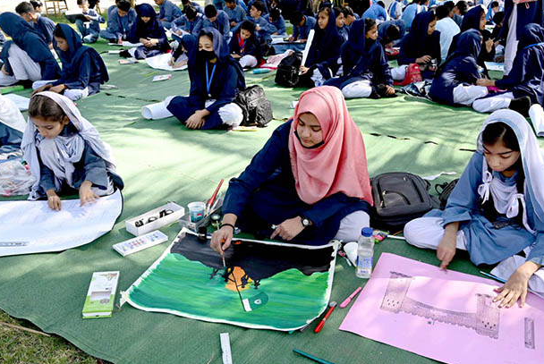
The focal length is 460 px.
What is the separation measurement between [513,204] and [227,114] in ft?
10.3

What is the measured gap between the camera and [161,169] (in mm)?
4096

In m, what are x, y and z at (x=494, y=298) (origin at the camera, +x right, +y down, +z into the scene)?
(1.14, 0.60, 2.31)

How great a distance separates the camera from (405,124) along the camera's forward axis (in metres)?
5.08

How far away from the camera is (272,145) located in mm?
2843

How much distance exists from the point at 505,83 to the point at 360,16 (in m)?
6.99

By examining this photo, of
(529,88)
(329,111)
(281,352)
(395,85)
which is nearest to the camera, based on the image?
(281,352)

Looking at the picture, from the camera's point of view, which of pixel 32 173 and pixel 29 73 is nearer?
pixel 32 173

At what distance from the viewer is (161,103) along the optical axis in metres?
5.50

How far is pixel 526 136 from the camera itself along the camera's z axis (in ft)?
7.45

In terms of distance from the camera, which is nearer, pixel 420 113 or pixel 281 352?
pixel 281 352

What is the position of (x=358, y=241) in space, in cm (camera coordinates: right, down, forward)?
(53, 37, 278)

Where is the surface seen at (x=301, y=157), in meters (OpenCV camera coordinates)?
(0.18, -0.14, 2.74)

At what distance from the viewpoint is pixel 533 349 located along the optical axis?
202 cm

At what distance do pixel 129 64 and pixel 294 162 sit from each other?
642cm

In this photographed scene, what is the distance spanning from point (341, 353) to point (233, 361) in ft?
1.63

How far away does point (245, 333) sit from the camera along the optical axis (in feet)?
7.29

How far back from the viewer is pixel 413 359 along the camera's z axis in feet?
6.70

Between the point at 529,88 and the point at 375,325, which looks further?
the point at 529,88

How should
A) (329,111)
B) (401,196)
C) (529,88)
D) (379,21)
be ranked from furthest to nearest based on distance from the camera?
(379,21)
(529,88)
(401,196)
(329,111)

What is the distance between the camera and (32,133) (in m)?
3.31

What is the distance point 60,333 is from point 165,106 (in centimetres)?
357

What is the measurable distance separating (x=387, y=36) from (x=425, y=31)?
608 mm
